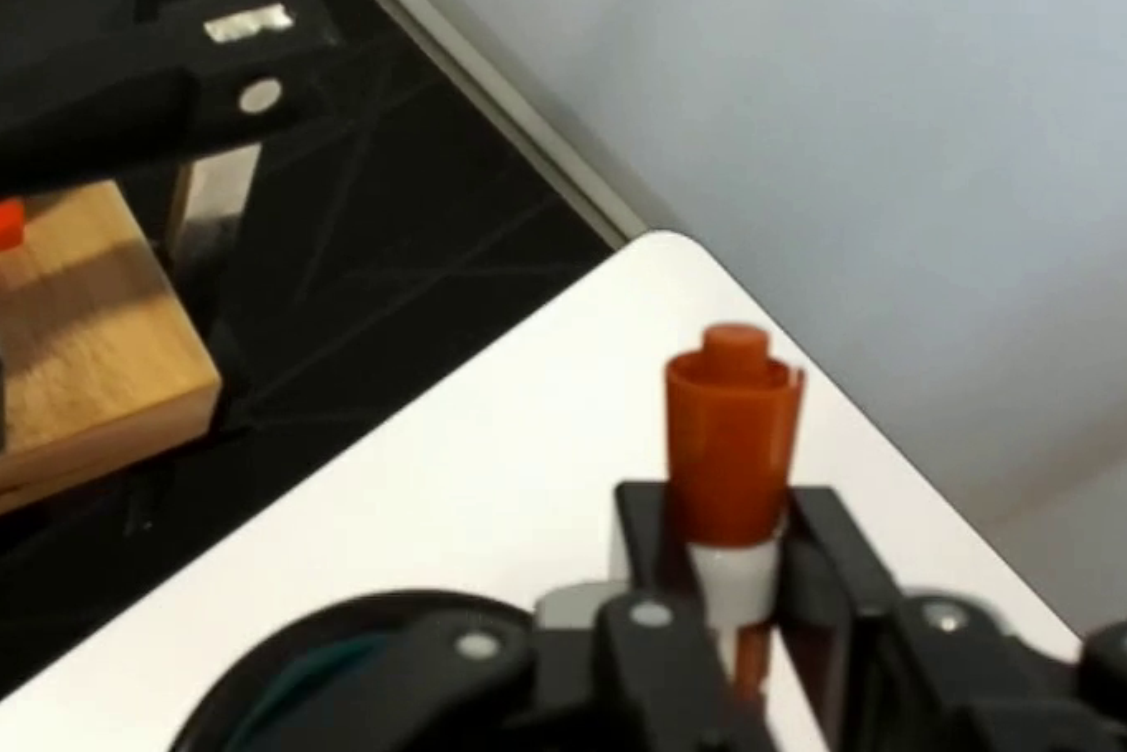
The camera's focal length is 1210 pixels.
Find the real distance, not the image one, between the orange-and-black clamp located at [187, 86] and the orange cap located at [731, 387].
1: 9 inches 2: 5 inches
Answer: 2
